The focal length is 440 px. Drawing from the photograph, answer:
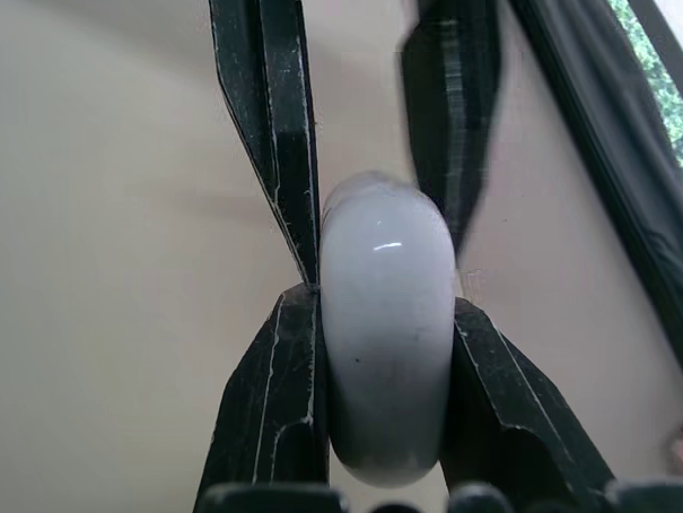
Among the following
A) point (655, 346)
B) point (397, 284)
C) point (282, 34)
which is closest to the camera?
point (397, 284)

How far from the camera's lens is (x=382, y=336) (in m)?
0.064

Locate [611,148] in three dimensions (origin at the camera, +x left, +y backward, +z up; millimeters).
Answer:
(-240, -388, 96)

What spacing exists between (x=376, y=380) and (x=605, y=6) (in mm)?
601

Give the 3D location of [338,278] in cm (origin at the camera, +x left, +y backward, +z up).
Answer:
(0.0, -6.7, -0.3)

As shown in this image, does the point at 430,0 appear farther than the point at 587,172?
No

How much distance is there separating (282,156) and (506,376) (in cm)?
5.4

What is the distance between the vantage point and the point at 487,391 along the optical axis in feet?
0.200

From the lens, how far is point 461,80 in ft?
0.310

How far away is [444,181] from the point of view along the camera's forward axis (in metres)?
0.096

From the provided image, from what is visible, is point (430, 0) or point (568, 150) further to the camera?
point (568, 150)

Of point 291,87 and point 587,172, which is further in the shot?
point 587,172

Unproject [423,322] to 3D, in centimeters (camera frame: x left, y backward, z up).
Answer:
(-1.2, -6.4, -1.0)

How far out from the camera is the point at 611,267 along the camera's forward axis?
0.354 metres

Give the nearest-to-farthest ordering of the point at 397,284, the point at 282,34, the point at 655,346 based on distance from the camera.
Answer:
the point at 397,284
the point at 282,34
the point at 655,346

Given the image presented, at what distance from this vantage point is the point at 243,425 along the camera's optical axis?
5.8 cm

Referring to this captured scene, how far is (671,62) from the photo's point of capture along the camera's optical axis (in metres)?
0.654

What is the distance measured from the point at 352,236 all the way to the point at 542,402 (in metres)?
0.035

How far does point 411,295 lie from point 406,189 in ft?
0.065

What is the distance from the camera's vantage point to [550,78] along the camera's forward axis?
0.418 meters

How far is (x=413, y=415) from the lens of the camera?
0.067 metres

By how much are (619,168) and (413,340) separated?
0.401 meters
